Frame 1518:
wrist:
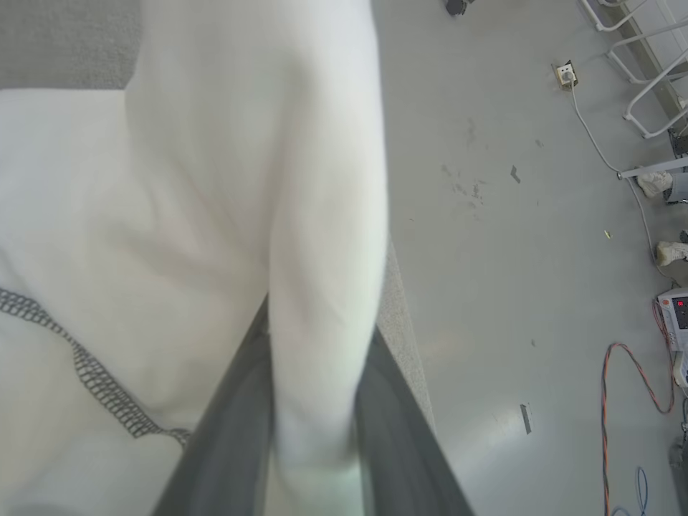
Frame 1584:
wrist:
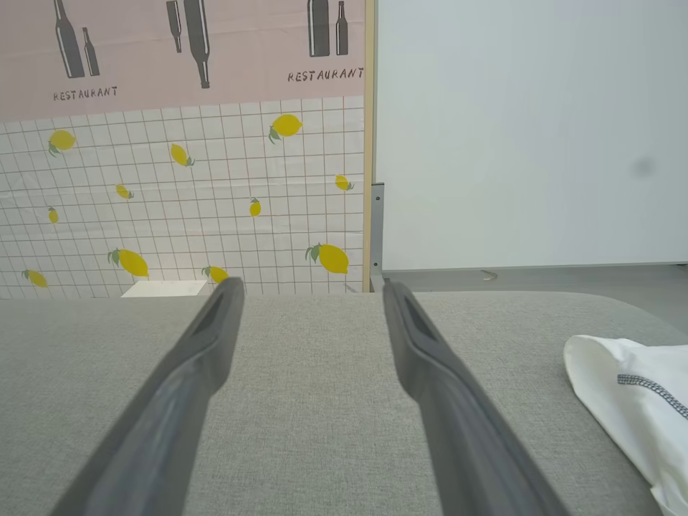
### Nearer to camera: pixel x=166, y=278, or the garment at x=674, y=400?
garment at x=674, y=400

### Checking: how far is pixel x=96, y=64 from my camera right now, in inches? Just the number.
30.5

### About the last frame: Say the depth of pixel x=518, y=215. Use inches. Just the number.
44.6

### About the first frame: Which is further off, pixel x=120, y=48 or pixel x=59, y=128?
pixel x=120, y=48

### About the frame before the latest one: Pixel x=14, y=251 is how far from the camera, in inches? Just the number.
4.2

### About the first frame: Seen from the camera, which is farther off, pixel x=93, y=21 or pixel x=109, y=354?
pixel x=93, y=21

